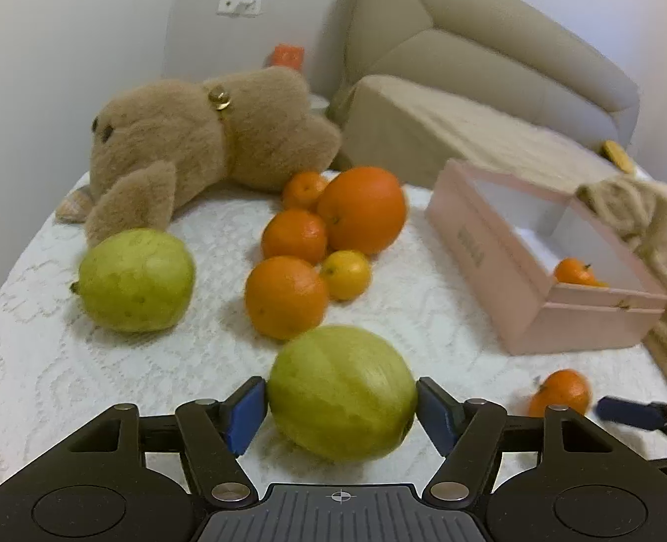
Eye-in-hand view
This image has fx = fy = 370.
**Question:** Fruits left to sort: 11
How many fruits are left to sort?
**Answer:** 11 fruits

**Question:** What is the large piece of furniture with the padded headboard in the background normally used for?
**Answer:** It is used for sleeping or resting.

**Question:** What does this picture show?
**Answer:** A gripper holds a round green fruit above a white-covered table with citrus fruit, a plush toy and an open box, with a bed behind.

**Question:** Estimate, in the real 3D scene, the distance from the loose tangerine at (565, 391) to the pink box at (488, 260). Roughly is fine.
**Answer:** About 5 inches.

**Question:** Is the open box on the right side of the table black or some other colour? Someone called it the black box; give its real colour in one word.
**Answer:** Pink

